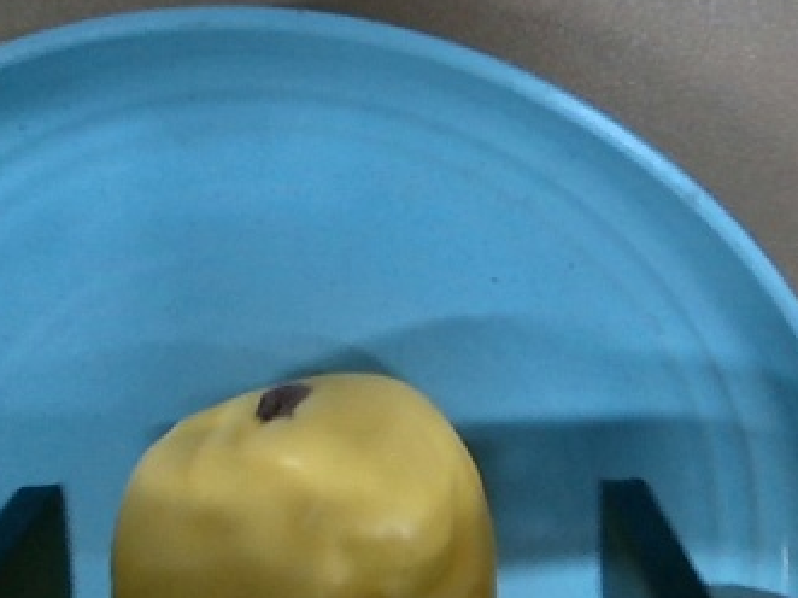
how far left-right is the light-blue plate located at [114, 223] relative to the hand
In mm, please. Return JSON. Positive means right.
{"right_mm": -35}

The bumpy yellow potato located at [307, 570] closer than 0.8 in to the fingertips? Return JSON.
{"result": false}

